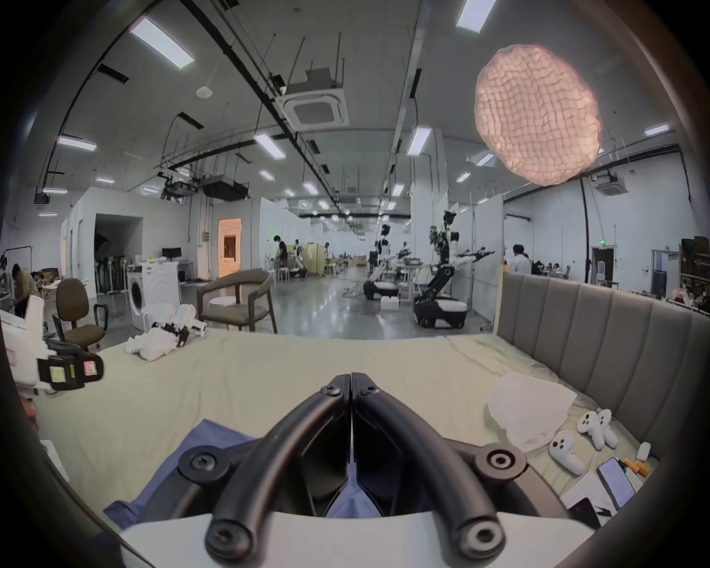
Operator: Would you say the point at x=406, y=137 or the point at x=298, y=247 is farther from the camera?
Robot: the point at x=298, y=247
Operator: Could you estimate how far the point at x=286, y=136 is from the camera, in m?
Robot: around 3.79 m
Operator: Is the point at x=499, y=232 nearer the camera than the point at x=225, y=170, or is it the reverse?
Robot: the point at x=499, y=232
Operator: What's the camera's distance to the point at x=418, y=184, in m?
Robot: around 5.61 m
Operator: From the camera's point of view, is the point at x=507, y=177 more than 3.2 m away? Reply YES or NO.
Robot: YES
